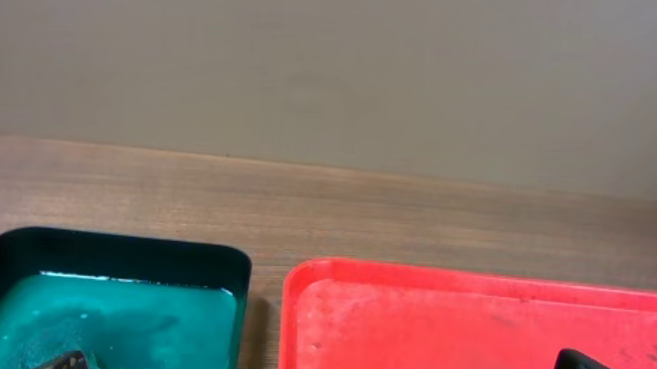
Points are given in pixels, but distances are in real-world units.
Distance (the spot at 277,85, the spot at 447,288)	32.6 centimetres.
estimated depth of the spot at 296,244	45.2 centimetres.
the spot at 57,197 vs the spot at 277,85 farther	The spot at 277,85.
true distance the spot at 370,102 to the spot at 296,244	24.0 centimetres.
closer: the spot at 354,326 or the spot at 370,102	The spot at 354,326.
